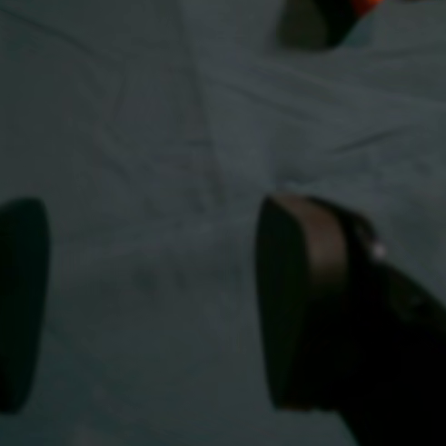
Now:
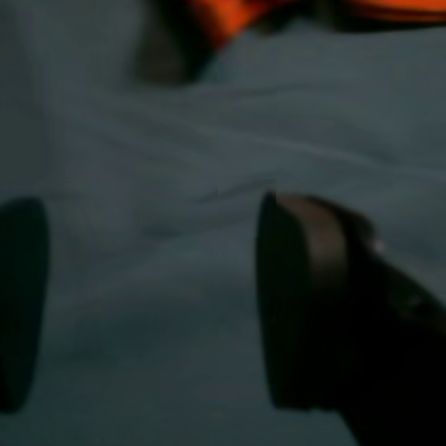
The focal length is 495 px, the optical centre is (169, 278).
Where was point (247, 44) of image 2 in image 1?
[391, 8]
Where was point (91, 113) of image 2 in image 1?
[237, 73]
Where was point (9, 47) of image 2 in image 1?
[169, 15]
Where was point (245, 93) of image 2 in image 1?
[383, 54]
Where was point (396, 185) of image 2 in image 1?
out of view
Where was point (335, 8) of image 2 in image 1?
out of view
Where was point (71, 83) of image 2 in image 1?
[221, 46]
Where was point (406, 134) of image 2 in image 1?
out of view
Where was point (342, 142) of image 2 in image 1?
out of view
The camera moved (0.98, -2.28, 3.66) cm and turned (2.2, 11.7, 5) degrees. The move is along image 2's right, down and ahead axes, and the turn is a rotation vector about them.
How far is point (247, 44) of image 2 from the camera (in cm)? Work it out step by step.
Match in image 1: (391, 8)
Lens distortion: small
With the camera's turn undone = (391, 8) rotated by (-2.2, -11.7, -5) degrees = (254, 35)
Shift in y = 35 - 44 = -9 px, too small to triangulate
Depth by eye ≈ 24.3 cm
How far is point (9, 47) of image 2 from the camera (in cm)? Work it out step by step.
Match in image 1: (169, 15)
Lens distortion: small
With the camera's turn undone = (169, 15) rotated by (-2.2, -11.7, -5) degrees = (45, 38)
Shift in x = 45 - 9 = 36 px
Pixels from centre = 45 - 169 = -124 px
Depth = (focal length * move right - pixels from centre * move ahead) / shift = (495 * 0.98 - (-124) * 3.66) / 36 = (485.1 - (-453.84)) / 36 = 938.94 / 36 = 26.1 cm
